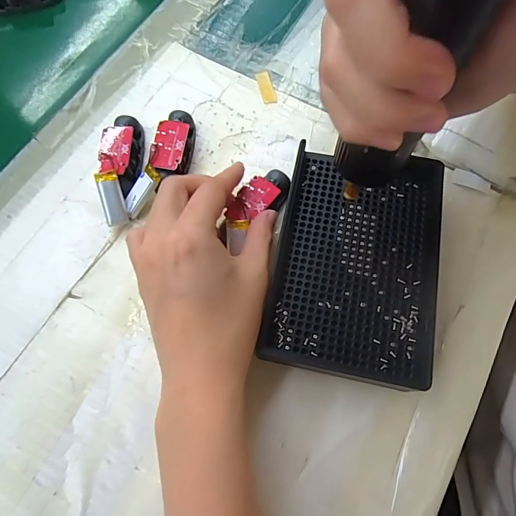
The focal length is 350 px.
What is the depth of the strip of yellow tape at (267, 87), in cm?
27.4
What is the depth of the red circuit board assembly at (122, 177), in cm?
23.7
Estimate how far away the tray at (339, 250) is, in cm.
21.5
